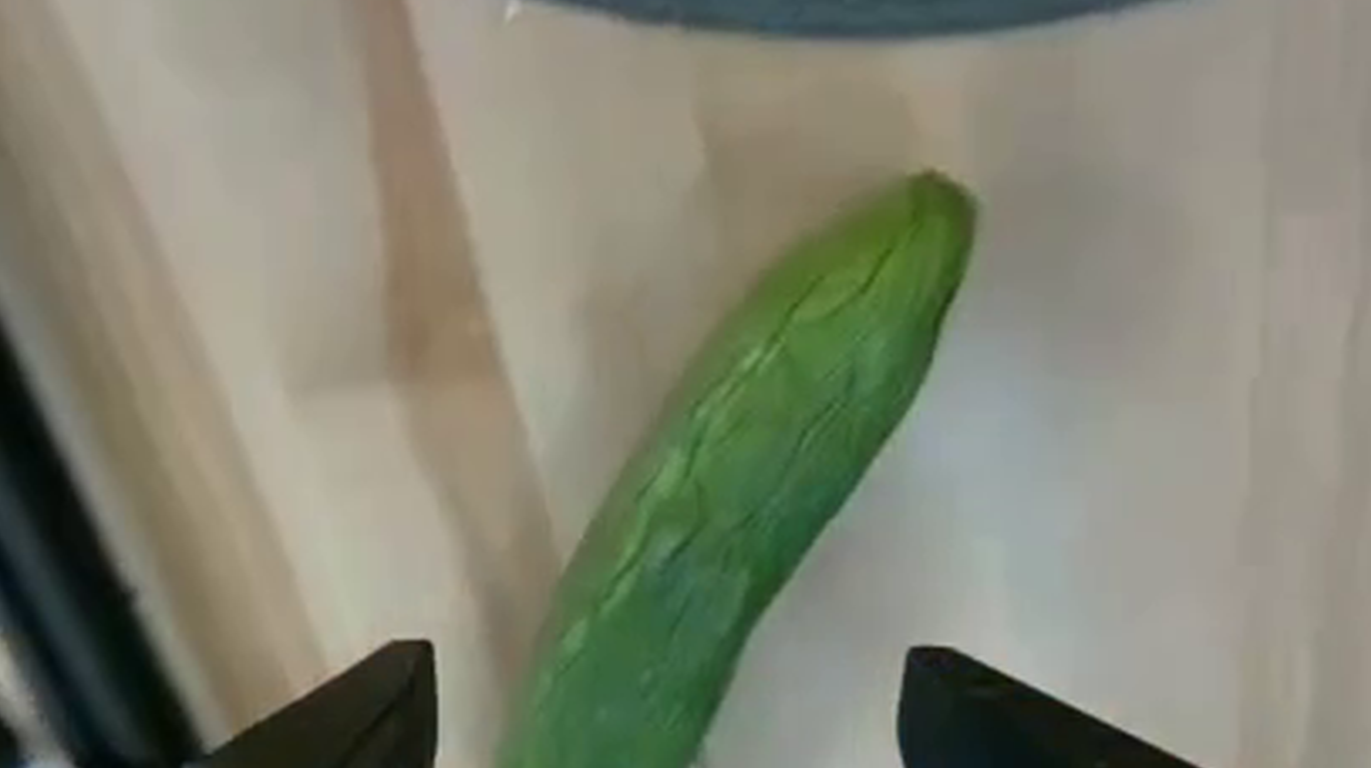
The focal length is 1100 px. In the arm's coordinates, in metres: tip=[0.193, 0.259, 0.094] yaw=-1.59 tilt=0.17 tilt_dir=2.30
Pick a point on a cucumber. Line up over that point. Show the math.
Cucumber: at (725, 523)
Spot straight below the gripper: (710, 435)
Gap right in the picture ~ 0.003 m
Gap up in the picture ~ -0.016 m
Picture right, in the arm's axes = (cos(yaw), sin(yaw)) = (cos(-1.59), sin(-1.59)) = (-0.019, -1.000)
Picture up, in the arm's axes = (-sin(yaw), cos(yaw)) = (1.000, -0.019)
Move = gap right * picture right + gap up * picture up = 0.003 * (-0.019, -1.000) + (-0.016) * (1.000, -0.019) = (-0.016, -0.003) m
New position = tip + move = (0.193, 0.259) + (-0.016, -0.003) = (0.177, 0.256) m
Length of the move = sqrt((-0.016)**2 + (-0.003)**2) = 0.016 m
Lined up before moving (within 0.02 m)? 0.016 < 0.02, so yes
